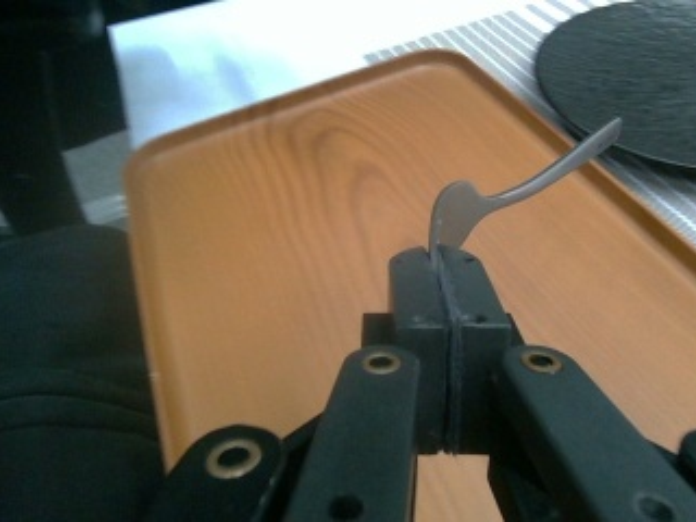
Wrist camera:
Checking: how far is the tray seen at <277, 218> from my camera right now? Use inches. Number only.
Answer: 11.5
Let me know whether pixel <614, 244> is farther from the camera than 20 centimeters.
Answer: yes
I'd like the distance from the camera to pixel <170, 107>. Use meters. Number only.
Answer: 0.390
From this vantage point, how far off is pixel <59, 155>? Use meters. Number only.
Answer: 0.469
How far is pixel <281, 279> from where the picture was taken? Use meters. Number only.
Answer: 0.262
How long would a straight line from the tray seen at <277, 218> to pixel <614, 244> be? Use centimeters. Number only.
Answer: 19.3
